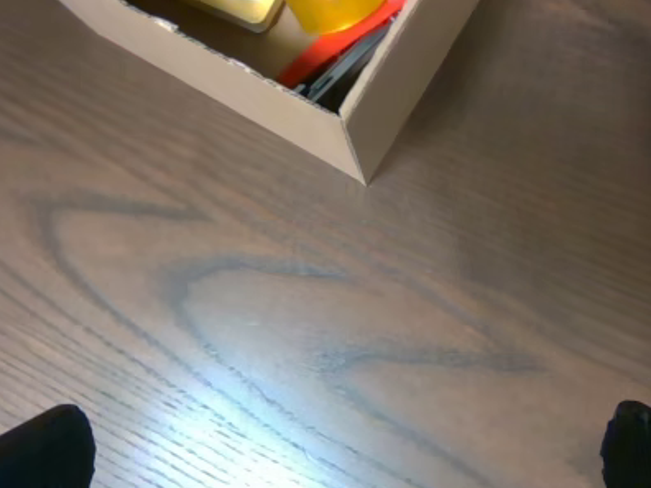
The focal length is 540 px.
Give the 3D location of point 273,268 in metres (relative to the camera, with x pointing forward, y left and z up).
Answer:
(0.292, 0.028, -0.013)

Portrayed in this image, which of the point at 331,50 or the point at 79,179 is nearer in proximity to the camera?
the point at 331,50

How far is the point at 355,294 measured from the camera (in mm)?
283

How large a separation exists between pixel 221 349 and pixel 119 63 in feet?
0.593

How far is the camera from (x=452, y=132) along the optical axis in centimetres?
28.6

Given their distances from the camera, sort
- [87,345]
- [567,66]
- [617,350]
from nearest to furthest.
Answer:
[617,350], [567,66], [87,345]

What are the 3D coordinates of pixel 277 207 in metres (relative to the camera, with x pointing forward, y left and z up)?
(0.296, 0.026, 0.020)

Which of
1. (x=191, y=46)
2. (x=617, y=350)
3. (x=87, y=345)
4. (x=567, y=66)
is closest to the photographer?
(x=191, y=46)

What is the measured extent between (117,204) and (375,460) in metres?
0.202

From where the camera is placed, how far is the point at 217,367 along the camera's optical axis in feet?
0.953

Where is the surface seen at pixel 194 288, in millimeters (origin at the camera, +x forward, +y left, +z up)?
(298, 72, -25)

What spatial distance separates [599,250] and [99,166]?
0.280 meters

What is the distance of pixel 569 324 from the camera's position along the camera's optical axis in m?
0.265

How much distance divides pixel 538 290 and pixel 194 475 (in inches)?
8.11

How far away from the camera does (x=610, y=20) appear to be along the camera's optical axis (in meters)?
0.280

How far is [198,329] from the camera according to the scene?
0.295 m

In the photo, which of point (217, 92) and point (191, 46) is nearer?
point (191, 46)

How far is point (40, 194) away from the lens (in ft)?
1.051

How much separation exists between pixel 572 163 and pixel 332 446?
193 mm

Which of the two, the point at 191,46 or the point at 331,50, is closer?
the point at 191,46

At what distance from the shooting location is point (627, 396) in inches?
10.07

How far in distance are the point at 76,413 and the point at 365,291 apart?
0.200 m

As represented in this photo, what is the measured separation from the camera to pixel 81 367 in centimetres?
30.3
